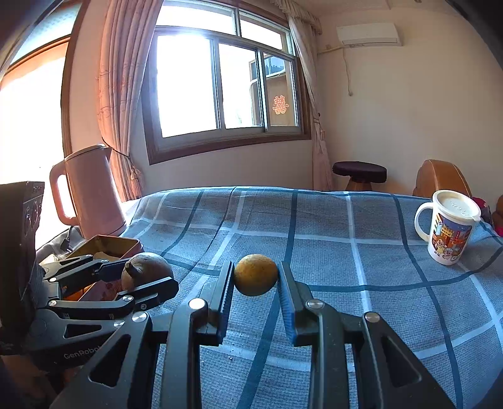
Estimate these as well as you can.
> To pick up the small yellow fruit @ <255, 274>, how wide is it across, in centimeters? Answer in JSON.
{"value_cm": 2.6}
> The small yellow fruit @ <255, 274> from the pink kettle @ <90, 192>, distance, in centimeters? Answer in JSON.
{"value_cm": 45.2}
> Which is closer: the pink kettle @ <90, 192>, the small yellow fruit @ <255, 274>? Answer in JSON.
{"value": "small yellow fruit"}
